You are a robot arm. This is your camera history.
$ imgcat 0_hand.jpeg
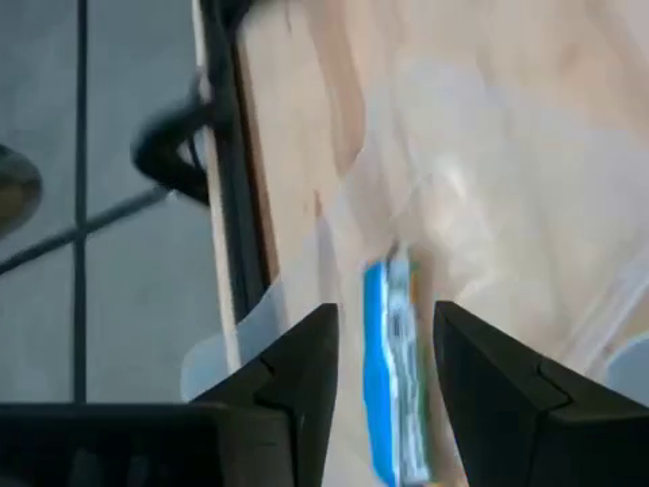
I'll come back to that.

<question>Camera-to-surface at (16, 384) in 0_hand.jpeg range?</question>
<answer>about 6 feet</answer>
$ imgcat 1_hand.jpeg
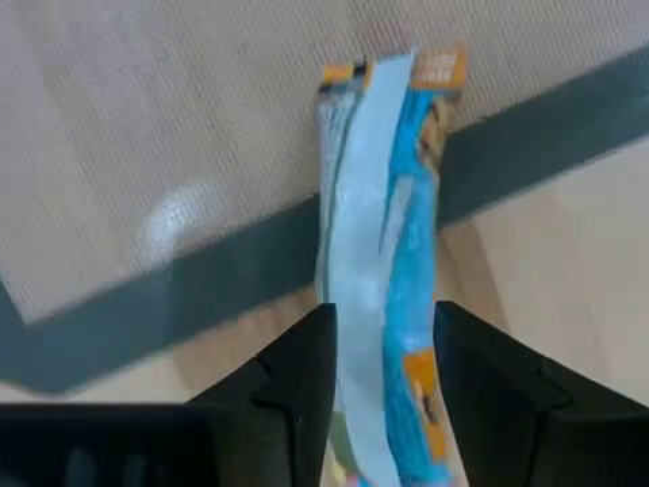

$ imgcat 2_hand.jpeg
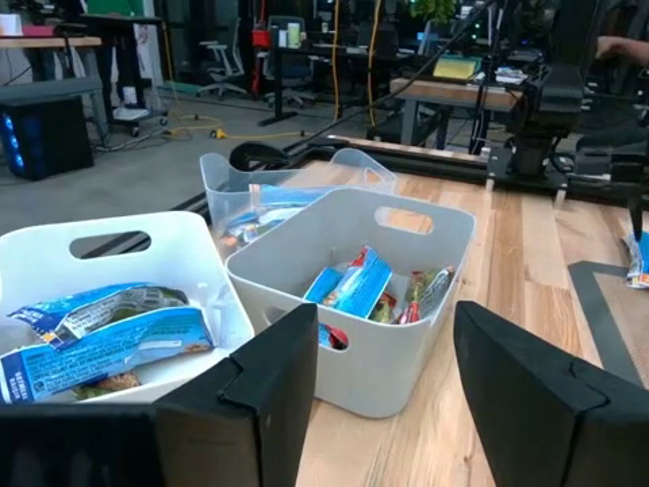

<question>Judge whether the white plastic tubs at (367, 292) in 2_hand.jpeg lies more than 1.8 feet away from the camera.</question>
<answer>no</answer>
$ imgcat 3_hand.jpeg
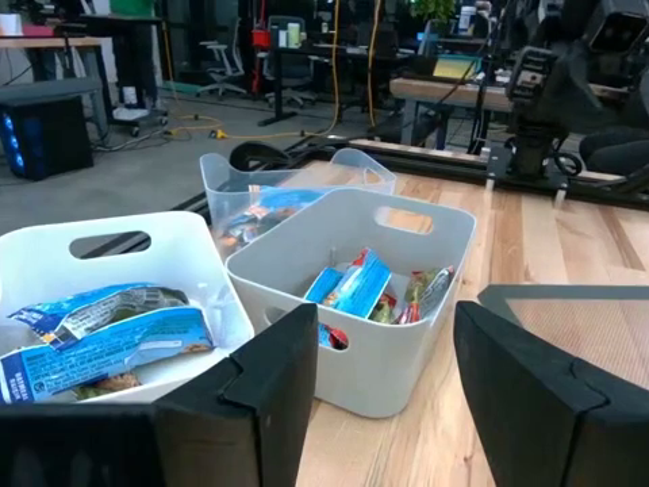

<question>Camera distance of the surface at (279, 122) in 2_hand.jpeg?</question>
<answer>about 15 feet</answer>
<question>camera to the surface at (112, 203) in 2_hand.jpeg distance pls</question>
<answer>about 9 feet</answer>
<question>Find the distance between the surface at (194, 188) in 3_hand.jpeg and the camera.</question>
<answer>about 10 feet</answer>
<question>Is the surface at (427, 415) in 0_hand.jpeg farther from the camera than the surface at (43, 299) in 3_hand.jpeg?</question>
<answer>no</answer>
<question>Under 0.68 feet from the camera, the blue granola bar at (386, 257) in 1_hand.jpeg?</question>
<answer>yes</answer>
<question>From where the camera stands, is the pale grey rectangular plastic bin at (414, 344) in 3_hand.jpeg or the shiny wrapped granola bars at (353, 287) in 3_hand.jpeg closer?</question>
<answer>the pale grey rectangular plastic bin</answer>
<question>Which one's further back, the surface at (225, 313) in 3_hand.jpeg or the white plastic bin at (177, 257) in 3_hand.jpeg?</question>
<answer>the white plastic bin at (177, 257) in 3_hand.jpeg</answer>
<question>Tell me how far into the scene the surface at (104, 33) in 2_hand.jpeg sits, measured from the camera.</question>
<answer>about 12 feet</answer>
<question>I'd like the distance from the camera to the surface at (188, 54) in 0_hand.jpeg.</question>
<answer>about 6 feet</answer>
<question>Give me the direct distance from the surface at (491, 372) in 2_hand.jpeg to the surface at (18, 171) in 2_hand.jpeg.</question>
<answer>about 12 feet</answer>
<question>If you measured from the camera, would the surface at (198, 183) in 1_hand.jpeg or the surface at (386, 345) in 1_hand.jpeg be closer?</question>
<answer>the surface at (386, 345) in 1_hand.jpeg</answer>
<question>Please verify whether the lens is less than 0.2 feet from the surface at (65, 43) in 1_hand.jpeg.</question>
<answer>no</answer>
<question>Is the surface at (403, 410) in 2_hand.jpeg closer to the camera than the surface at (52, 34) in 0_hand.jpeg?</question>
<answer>yes</answer>
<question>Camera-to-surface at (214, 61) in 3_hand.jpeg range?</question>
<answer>about 18 feet</answer>
